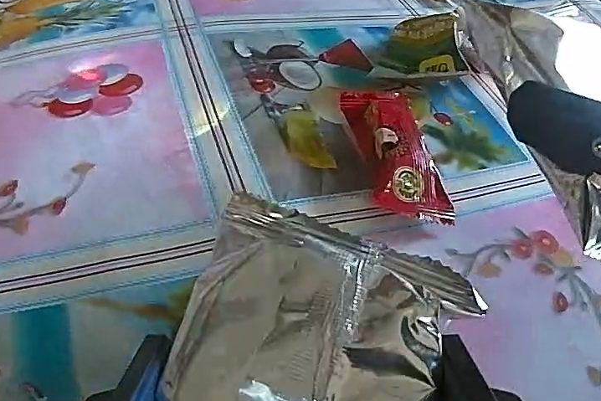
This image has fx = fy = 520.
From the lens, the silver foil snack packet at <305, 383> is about 0.096 metres away.
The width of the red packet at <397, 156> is 0.025 metres.
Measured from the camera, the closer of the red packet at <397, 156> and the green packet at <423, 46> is the red packet.
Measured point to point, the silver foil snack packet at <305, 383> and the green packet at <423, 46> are 0.194 metres apart.
